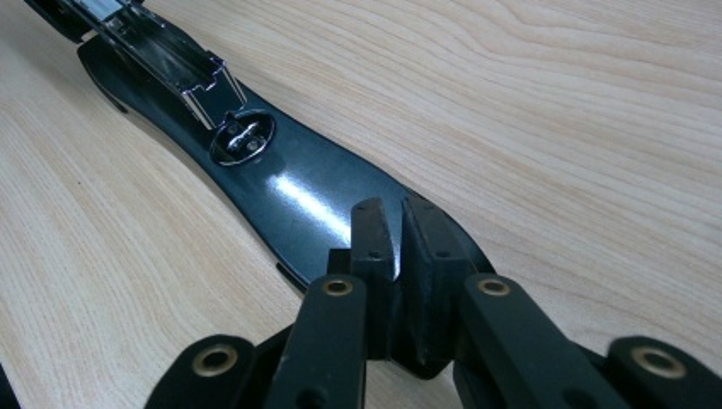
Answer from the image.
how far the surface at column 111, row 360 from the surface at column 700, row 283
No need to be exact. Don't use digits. nineteen centimetres
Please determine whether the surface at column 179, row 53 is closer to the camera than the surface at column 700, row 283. nope
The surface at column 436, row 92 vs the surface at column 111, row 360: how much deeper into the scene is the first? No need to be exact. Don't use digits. four centimetres
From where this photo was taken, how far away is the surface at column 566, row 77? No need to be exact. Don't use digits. sixteen centimetres
